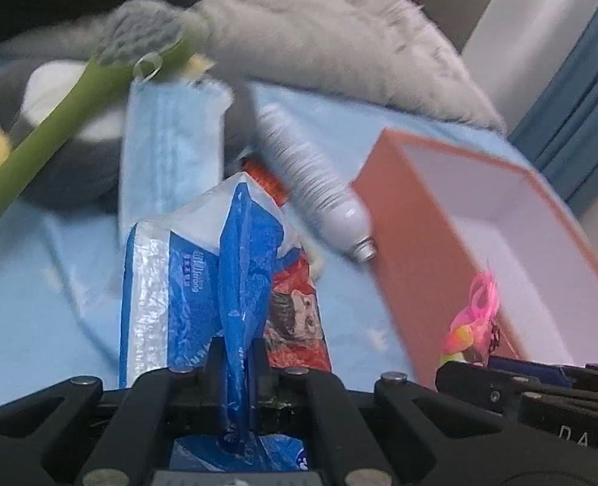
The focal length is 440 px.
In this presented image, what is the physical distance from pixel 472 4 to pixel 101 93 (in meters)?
2.02

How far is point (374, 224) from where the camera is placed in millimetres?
511

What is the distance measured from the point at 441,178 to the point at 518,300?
208mm

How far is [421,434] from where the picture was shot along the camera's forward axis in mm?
74

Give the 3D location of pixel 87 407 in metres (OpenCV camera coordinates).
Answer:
(-0.043, 0.034, 0.080)

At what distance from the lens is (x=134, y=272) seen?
0.16 meters

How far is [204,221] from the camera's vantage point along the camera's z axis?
0.18m

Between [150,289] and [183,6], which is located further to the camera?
[183,6]

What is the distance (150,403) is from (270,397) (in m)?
0.03

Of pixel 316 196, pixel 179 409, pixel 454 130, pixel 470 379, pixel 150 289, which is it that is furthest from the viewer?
pixel 454 130

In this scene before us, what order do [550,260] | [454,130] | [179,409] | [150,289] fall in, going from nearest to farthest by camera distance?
[179,409]
[150,289]
[550,260]
[454,130]

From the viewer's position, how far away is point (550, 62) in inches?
81.20

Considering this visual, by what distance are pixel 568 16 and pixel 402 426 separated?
2.57 metres

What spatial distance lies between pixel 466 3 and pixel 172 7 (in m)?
1.77

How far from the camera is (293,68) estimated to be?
69.3cm

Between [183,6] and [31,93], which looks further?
[183,6]

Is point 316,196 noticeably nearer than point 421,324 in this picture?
No

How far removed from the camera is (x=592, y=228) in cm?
215.9

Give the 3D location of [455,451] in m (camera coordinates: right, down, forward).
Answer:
(0.028, 0.035, 0.067)

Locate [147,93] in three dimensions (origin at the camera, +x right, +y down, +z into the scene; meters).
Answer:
(-0.138, -0.141, 0.382)

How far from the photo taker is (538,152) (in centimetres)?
232.2

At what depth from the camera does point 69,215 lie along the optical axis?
1.230 ft

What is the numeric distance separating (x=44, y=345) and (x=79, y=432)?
0.27m
